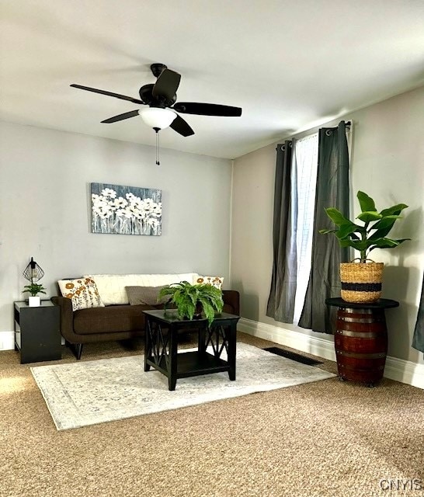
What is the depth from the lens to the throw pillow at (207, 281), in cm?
526.2
